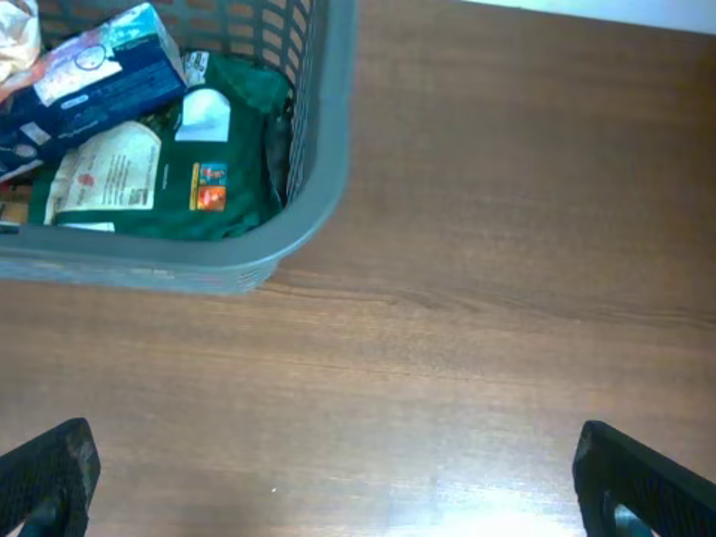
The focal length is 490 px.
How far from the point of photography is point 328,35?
27.7cm

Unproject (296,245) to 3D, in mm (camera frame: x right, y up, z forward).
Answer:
(-31, 12, 242)

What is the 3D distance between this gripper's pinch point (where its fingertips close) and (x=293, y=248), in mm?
156

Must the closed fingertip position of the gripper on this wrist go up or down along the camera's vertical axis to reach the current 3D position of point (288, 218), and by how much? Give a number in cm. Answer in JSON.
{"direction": "up", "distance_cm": 6.0}

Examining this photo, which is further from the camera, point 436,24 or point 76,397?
point 436,24

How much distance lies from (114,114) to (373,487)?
1.397ft

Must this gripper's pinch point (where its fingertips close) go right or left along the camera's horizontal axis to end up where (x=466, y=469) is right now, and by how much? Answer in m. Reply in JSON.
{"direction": "right", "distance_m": 0.113}

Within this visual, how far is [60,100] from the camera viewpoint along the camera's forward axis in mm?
391

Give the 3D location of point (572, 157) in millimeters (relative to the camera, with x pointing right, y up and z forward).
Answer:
(264, 138, 609)

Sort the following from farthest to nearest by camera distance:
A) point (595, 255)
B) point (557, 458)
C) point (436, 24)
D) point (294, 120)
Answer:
point (436, 24)
point (595, 255)
point (557, 458)
point (294, 120)

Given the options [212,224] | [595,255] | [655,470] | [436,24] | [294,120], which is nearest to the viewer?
[655,470]

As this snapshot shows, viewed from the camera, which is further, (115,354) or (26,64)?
(115,354)

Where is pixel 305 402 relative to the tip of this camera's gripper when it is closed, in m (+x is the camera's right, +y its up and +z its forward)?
(-0.050, -0.101, 0.394)

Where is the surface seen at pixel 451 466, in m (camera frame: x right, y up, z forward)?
(0.094, -0.200, 0.492)

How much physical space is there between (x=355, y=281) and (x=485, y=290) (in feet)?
0.479

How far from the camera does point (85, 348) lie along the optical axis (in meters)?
0.473

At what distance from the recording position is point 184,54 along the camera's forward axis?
0.462 meters

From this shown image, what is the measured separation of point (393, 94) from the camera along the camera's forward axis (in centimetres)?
59.8

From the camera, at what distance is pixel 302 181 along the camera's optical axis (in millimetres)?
264

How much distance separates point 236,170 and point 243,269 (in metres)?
0.201

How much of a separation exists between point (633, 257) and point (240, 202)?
46.3 centimetres

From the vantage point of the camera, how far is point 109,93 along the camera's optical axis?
0.401 metres

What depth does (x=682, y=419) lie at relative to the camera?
539 mm

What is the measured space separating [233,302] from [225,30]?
267mm

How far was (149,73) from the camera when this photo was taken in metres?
0.403

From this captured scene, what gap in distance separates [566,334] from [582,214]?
15.1 cm

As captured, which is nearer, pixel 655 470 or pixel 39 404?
pixel 655 470
